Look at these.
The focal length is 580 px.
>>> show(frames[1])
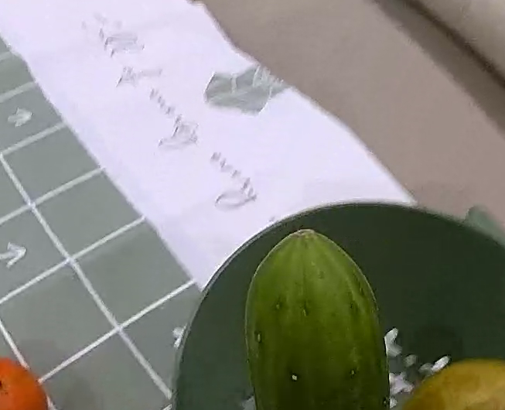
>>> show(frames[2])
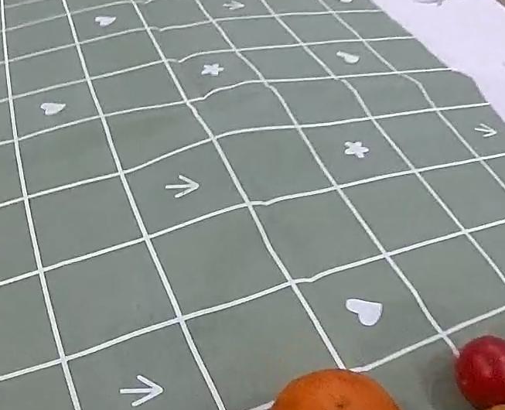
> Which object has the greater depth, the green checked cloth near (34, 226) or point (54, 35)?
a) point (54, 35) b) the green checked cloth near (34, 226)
a) point (54, 35)
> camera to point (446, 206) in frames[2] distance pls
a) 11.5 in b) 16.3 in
a) 11.5 in
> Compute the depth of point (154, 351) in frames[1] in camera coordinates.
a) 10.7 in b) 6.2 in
a) 10.7 in
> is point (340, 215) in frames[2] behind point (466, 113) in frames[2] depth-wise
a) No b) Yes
a) No
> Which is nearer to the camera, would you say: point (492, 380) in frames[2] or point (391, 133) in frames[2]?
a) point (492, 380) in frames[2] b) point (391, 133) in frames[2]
a) point (492, 380) in frames[2]
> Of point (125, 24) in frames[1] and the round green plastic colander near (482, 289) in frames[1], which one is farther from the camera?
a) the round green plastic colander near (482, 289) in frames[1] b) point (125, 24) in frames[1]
b) point (125, 24) in frames[1]
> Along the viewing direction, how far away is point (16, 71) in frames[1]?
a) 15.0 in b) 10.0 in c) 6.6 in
a) 15.0 in
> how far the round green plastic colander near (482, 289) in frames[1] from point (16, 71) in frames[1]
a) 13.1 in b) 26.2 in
a) 13.1 in
